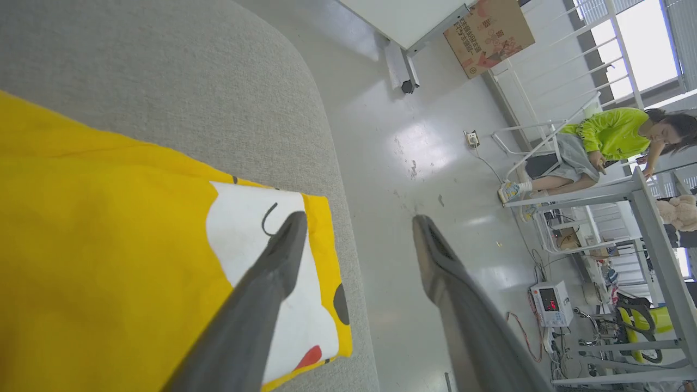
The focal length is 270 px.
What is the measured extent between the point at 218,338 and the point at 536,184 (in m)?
2.28

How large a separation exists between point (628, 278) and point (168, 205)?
4.32 meters

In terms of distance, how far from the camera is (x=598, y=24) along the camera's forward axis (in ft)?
7.07

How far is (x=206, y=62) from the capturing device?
0.19 metres

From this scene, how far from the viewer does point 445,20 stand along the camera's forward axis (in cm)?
108.5

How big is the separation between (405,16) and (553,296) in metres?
1.81

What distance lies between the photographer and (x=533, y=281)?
184.7 cm

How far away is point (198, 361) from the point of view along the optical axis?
5.3cm

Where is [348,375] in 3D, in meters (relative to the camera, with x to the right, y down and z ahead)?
(0.000, 0.142, 0.212)

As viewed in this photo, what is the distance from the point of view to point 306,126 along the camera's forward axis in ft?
0.84

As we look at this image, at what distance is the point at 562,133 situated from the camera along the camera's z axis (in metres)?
1.80

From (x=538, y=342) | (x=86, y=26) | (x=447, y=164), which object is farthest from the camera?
(x=538, y=342)

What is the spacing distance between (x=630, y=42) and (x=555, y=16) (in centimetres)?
65.7

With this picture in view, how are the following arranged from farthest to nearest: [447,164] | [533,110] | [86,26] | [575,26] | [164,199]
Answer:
[533,110], [575,26], [447,164], [86,26], [164,199]

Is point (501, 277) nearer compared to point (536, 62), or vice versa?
point (501, 277)

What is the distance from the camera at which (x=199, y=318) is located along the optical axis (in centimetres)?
11.3

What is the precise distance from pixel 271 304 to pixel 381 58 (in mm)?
1369

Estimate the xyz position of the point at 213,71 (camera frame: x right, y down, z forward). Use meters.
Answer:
(-0.099, -0.091, 0.194)

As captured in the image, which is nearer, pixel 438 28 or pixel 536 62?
pixel 438 28

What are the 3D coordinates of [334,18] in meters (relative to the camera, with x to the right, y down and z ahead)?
(-0.055, -0.718, 1.070)

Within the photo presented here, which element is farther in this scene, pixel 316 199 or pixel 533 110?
pixel 533 110

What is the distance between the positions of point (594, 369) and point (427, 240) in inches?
131.03

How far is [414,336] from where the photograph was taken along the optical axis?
2.959 ft
